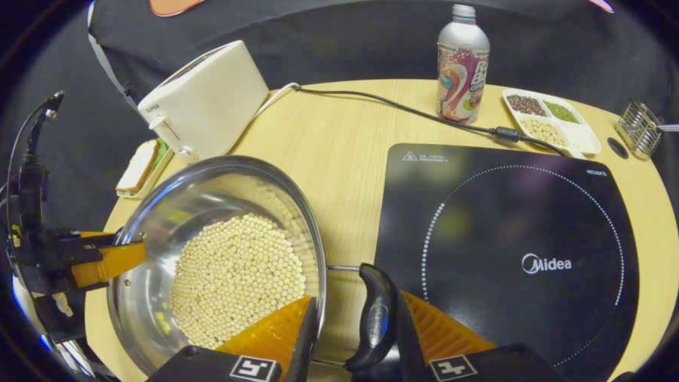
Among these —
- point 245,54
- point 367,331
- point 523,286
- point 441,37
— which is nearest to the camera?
point 367,331

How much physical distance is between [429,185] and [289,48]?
20.58 inches

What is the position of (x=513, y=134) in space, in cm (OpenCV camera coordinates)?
(23.0, -9.0, 26.0)

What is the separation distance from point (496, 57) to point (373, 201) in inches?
19.56

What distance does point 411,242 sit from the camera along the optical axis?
7.16 inches

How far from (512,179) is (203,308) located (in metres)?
0.33

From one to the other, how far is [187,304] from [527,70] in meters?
0.78

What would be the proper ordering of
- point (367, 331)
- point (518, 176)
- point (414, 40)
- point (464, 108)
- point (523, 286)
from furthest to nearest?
point (414, 40), point (464, 108), point (518, 176), point (523, 286), point (367, 331)

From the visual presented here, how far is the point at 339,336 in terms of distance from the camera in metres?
0.17

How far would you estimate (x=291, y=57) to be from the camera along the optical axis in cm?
51.7

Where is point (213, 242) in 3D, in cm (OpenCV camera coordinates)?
(-13.6, 6.0, 23.4)

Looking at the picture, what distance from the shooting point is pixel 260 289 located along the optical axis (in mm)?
193

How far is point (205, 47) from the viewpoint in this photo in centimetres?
47.6

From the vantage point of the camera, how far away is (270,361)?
6.3 cm

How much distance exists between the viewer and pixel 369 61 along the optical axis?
498 mm

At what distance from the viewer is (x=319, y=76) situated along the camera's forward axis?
21.98 inches

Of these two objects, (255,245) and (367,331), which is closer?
(367,331)

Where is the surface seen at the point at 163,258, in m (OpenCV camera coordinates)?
(-0.207, 0.085, 0.222)

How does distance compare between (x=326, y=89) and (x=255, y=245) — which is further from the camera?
(x=326, y=89)

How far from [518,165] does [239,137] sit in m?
0.40

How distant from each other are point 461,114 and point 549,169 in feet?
0.53

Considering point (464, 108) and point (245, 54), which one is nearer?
point (464, 108)

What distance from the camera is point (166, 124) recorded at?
27.4 cm
